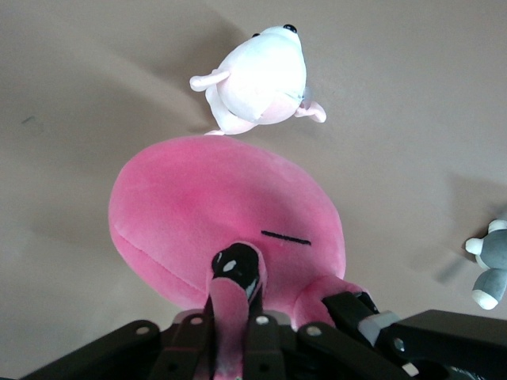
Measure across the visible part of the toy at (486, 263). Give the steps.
Actual size ≈ 16.7 cm
Edge pixels: (486, 236), (486, 309)
Size in pixels = 309 − 236 = 73 px
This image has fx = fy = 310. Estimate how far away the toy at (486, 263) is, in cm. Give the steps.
Depth = focal length × actual size ÷ size in pixels = 310 × 16.7 ÷ 73 = 70.9 cm
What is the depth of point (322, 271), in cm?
17.5
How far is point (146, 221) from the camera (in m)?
0.185
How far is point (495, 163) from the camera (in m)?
0.662
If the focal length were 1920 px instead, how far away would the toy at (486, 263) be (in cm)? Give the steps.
Depth = focal length × actual size ÷ size in pixels = 1920 × 16.7 ÷ 73 = 439.2 cm
